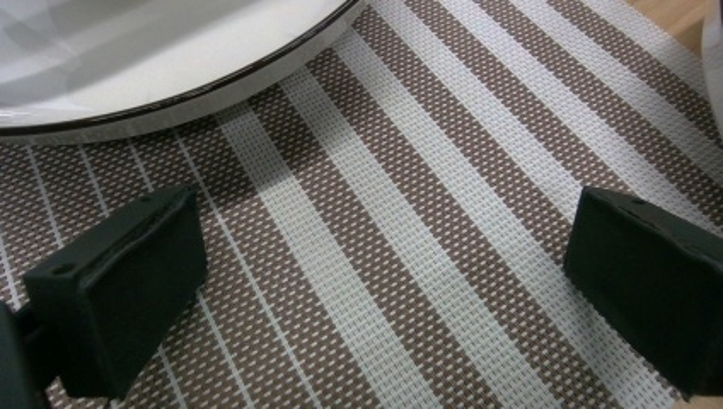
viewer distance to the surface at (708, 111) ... 12 cm
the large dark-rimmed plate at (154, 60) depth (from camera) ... 11 cm
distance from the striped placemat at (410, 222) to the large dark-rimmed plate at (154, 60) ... 9 cm
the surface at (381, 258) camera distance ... 10 cm
